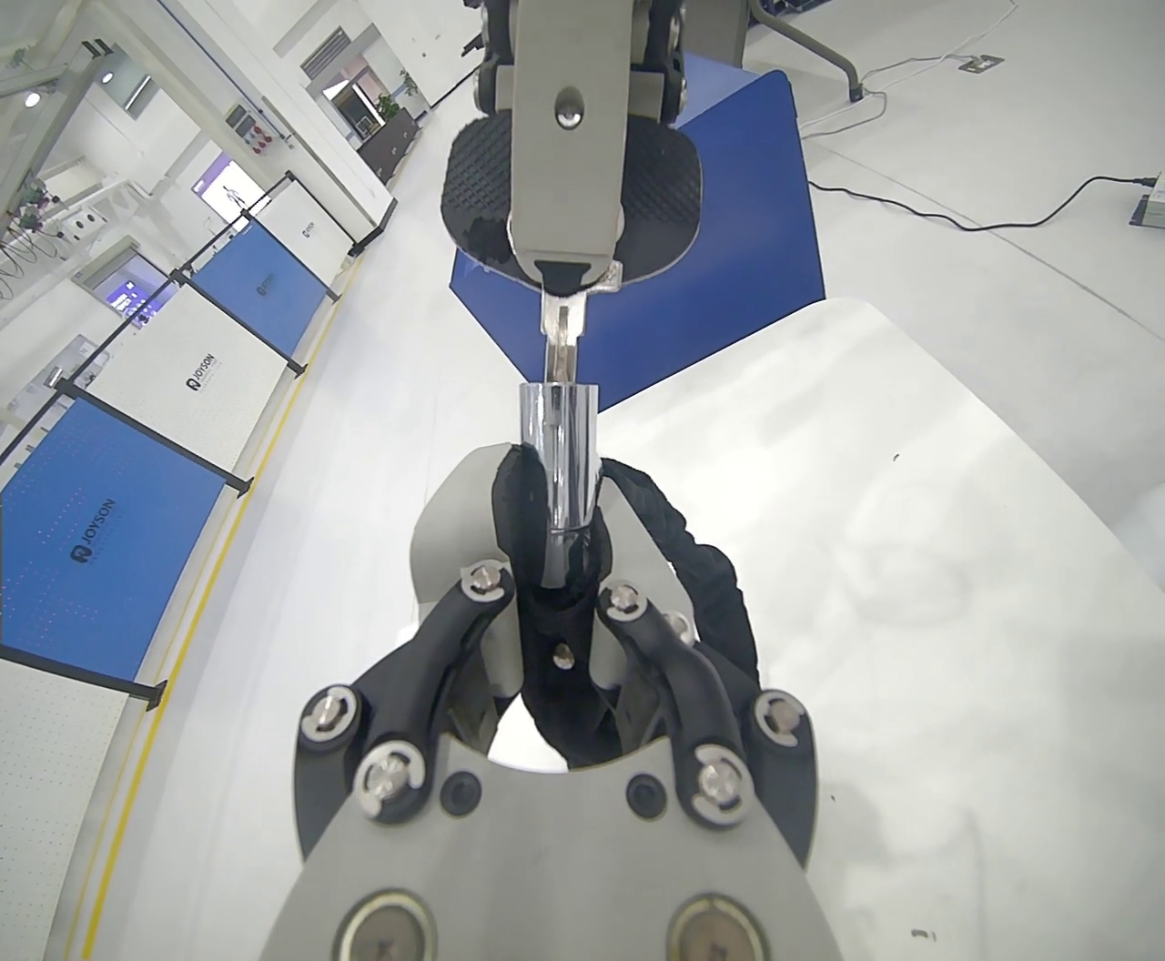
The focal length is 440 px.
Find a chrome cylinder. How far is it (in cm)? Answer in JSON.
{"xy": [560, 415], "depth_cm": 10.3}
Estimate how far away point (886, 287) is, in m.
1.16
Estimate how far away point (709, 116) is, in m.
0.41
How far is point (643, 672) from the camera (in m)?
0.08
